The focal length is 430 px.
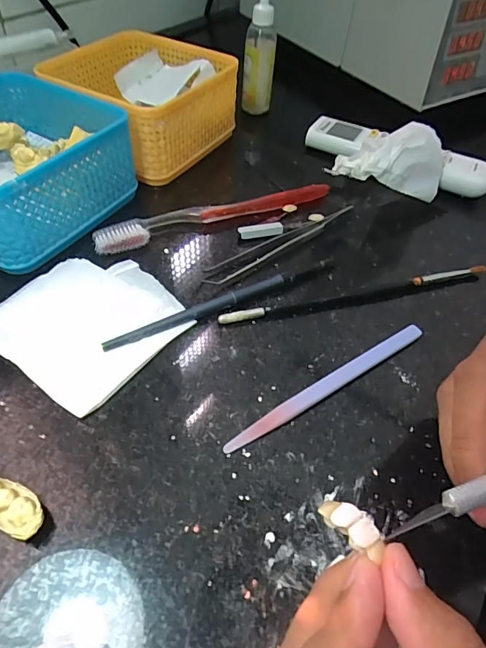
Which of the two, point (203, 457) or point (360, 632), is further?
point (203, 457)

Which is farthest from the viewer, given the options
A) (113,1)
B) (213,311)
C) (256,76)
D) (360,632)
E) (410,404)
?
(113,1)

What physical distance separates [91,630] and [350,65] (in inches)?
33.57

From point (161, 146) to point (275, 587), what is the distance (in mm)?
294

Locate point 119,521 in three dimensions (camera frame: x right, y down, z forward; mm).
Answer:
(-55, 87, 188)

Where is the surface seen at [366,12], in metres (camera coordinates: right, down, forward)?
(0.159, -0.402, 0.544)

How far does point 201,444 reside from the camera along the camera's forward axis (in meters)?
0.213

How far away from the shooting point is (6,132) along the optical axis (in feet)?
1.016

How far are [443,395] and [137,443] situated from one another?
142 mm

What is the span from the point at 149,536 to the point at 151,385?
0.247ft

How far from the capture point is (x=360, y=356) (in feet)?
0.815

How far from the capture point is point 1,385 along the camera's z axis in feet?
0.737

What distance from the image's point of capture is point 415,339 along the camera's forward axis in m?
0.260

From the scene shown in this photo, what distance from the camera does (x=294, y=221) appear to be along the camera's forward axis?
327 mm

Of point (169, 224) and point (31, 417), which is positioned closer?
point (31, 417)

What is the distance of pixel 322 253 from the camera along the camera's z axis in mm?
308

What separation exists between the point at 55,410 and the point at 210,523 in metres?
0.097

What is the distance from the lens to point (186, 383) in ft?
0.767

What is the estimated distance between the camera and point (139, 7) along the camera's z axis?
0.669 meters

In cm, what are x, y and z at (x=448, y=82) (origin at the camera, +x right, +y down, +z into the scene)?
(22.2, -26.1, 45.8)

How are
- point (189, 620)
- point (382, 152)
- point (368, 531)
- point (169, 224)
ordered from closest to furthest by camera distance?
1. point (368, 531)
2. point (189, 620)
3. point (169, 224)
4. point (382, 152)

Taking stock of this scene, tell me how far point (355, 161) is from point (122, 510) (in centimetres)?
31.0

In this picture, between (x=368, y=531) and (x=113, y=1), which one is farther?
(x=113, y=1)
